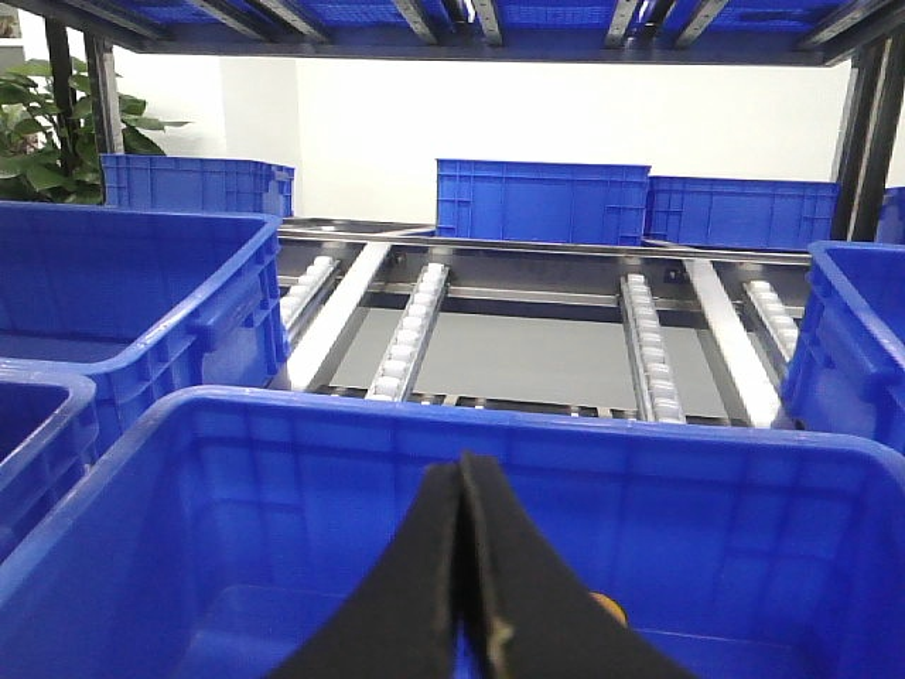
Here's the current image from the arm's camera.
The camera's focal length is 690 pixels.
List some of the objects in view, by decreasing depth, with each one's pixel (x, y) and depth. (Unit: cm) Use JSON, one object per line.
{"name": "blue plastic bin", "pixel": [171, 184], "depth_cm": 168.0}
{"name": "blue plastic bin", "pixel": [748, 214], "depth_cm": 150.2}
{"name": "blue plastic bin", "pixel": [484, 200], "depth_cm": 131.0}
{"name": "metal roller rack", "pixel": [744, 309], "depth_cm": 92.8}
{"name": "blue plastic bin", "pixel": [147, 307], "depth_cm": 77.0}
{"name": "blue plastic bin", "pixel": [846, 374], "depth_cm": 53.4}
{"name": "blue plastic bin", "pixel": [217, 535], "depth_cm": 45.8}
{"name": "blue plastic bin", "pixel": [48, 422], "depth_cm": 39.1}

